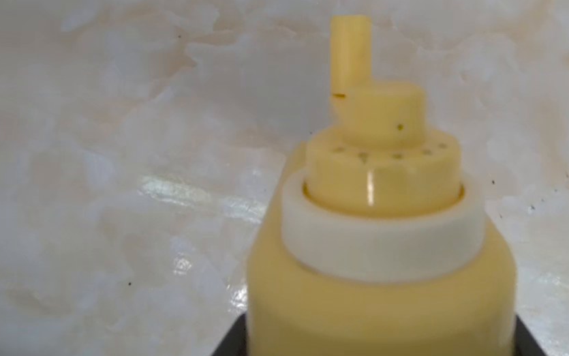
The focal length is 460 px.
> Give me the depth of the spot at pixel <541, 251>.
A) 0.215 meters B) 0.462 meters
A) 0.215 meters
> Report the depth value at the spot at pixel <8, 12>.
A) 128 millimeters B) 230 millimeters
B) 230 millimeters
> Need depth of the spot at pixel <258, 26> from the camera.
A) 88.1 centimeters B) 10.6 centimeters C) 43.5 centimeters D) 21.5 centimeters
D) 21.5 centimeters
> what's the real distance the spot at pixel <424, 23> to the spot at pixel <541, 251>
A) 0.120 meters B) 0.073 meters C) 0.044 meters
A) 0.120 meters
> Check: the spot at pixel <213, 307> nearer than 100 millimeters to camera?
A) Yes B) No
B) No
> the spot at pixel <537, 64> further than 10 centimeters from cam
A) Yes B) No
A) Yes
